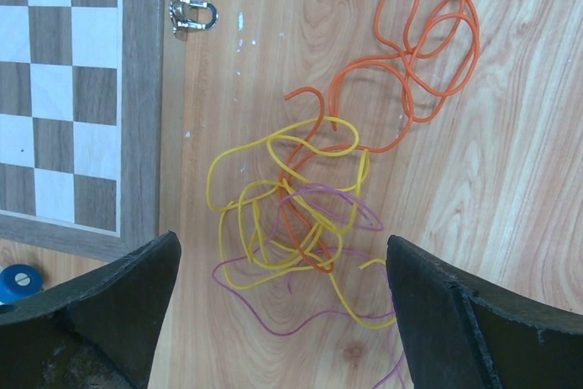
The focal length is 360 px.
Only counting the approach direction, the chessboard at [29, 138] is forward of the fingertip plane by 3.4 inches.
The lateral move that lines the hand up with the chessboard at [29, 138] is 6.0 inches left.
